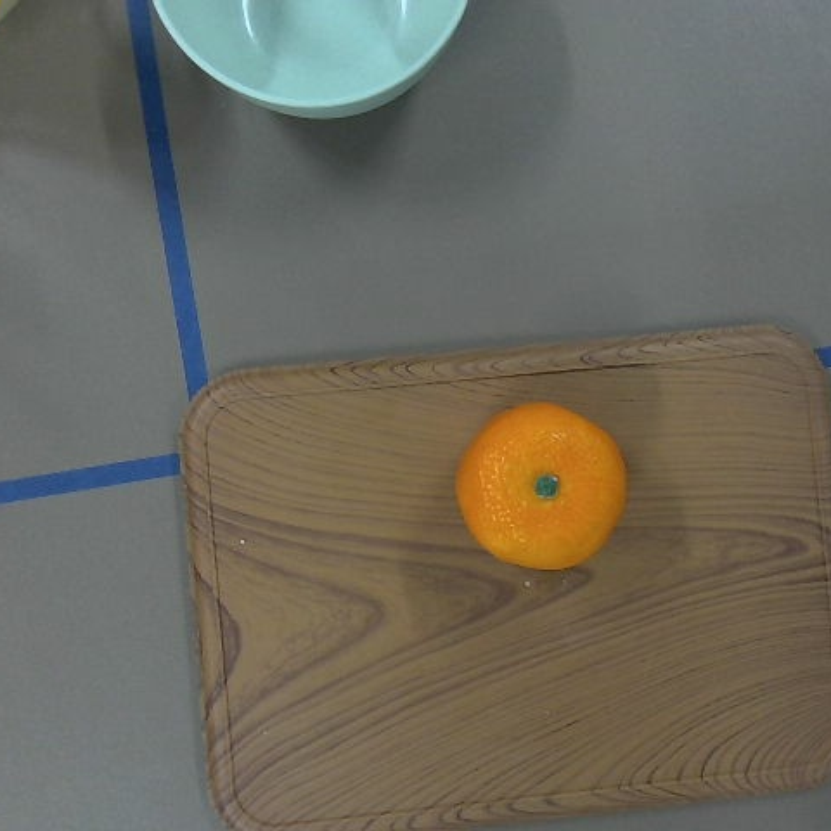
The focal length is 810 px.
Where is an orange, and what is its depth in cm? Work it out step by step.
Location: (541, 480)
Edges: (469, 447), (611, 527)
Size in pixels = sqrt((611 - 469)^2 + (527 - 447)^2) = 163 px
True size ≈ 6.5 cm
Distance from the camera = focal length * true size / size in pixels = 810 * 6.5 / 163 = 32.3 cm
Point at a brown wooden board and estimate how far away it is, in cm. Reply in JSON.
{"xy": [399, 679], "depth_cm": 36.2}
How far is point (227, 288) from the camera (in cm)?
37.3
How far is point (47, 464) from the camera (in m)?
0.365
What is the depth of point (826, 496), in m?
0.376
